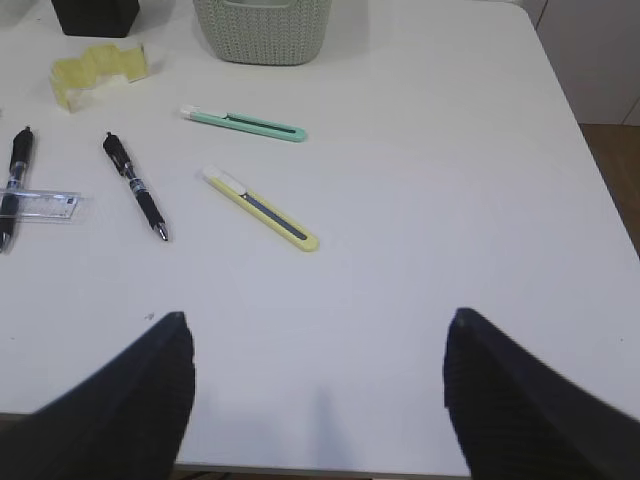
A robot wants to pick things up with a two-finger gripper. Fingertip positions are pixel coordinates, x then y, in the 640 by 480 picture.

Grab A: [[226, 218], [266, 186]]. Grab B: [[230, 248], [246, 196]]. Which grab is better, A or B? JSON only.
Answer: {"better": "A", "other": "finger_hits_object"}

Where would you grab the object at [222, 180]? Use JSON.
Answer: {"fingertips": [[242, 222], [273, 197]]}

